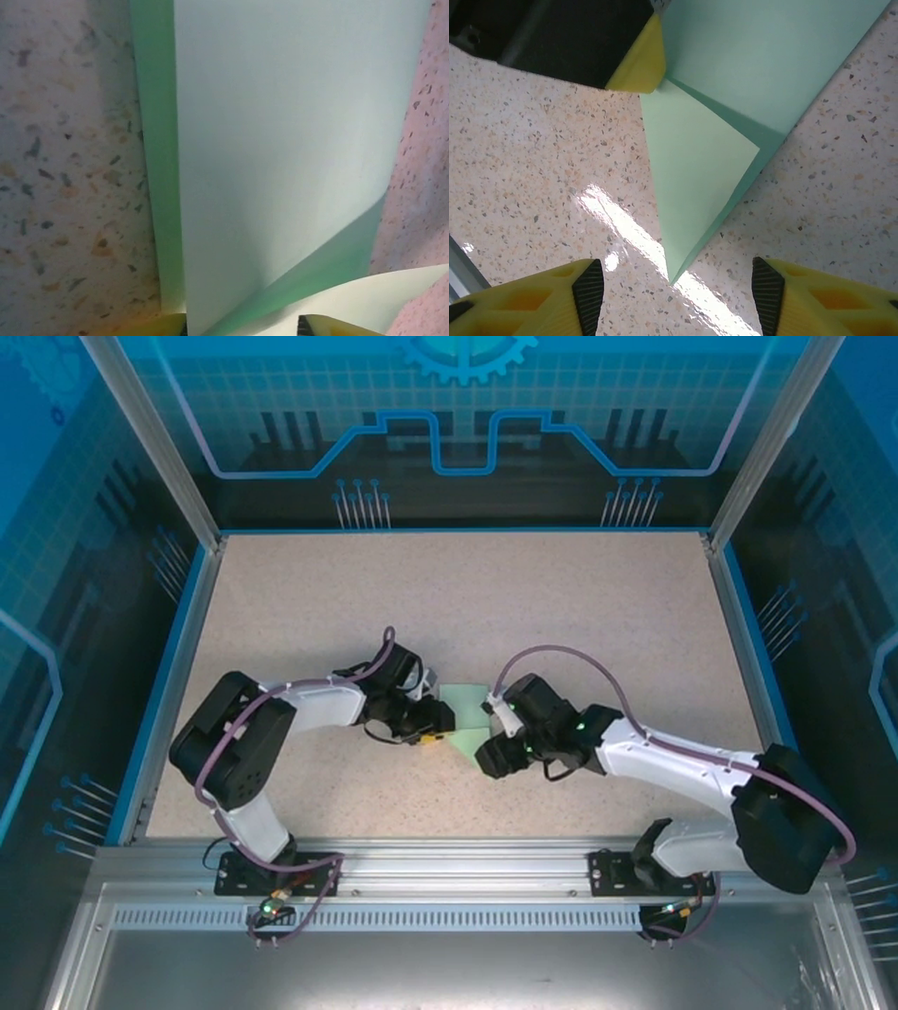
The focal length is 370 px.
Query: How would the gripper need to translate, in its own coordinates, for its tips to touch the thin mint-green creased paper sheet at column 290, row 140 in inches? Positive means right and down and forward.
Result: +0.4, -1.8, +0.7
